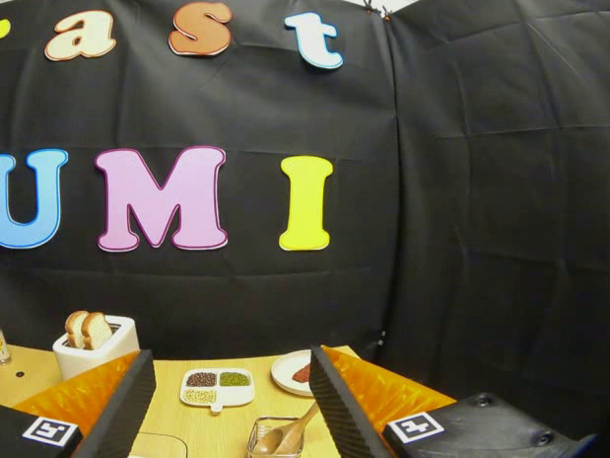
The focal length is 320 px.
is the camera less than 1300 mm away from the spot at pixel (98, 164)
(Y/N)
Y
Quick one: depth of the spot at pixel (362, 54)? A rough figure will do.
1088 mm
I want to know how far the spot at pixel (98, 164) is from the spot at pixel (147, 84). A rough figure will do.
301 mm
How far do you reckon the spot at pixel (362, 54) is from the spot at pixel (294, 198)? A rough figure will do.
753 mm
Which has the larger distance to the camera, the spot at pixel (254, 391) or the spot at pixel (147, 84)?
the spot at pixel (147, 84)
